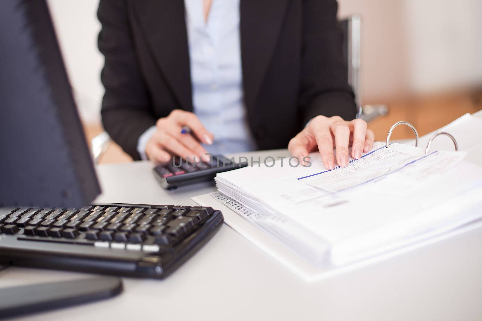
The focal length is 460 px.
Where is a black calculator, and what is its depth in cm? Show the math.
Location: (192, 170)
Edge pixels: (156, 177), (247, 162)
Span in pixels = √((247 − 156)² + (177 − 162)²) = 92 px
True span ≈ 14.3 cm
Distance = focal length × true span ÷ span in pixels = 460 × 14.3 ÷ 92 = 71.5 cm
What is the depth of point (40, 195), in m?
0.450
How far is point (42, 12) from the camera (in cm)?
41.1
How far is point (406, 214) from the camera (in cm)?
47.7
